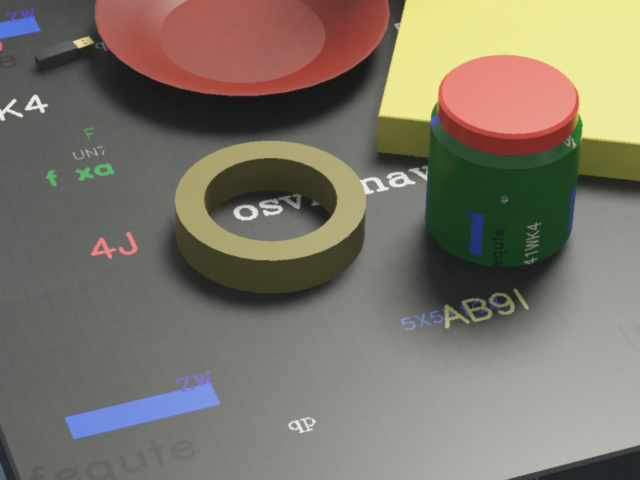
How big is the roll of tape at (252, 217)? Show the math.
Actual size ~ 10.7 cm
Endpoints: (175, 217), (365, 217)
Size in the image = 365 - 175 = 190 px
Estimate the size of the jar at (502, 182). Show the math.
Actual size ~ 12.0 cm
Endpoints: (497, 267), (510, 55)
Size in the image = sqrt((510 - 497)**2 + (267 - 55)**2) = 212 px
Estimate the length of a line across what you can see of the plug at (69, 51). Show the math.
Actual size ~ 4.0 cm
Endpoints: (35, 63), (94, 43)
Size in the image = sqrt((94 - 35)**2 + (63 - 43)**2) = 62 px
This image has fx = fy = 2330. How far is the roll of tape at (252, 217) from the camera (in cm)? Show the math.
Distance = focal length * actual size / size in the image = 2330 * 10.7 / 190 = 131.2 cm
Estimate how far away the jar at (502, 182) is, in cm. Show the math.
Distance = focal length * actual size / size in the image = 2330 * 12.0 / 212 = 131.9 cm
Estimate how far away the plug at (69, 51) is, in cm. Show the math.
Distance = focal length * actual size / size in the image = 2330 * 4.0 / 62 = 150.3 cm
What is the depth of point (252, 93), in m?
1.41
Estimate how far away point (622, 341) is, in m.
1.27
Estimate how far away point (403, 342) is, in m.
1.27
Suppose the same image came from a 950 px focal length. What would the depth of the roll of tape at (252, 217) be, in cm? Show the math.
Distance = focal length * actual size / size in the image = 950 * 10.7 / 190 = 53.5 cm
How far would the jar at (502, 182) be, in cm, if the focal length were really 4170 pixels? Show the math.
Distance = focal length * actual size / size in the image = 4170 * 12.0 / 212 = 236.0 cm
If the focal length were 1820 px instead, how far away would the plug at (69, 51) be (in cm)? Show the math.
Distance = focal length * actual size / size in the image = 1820 * 4.0 / 62 = 117.4 cm
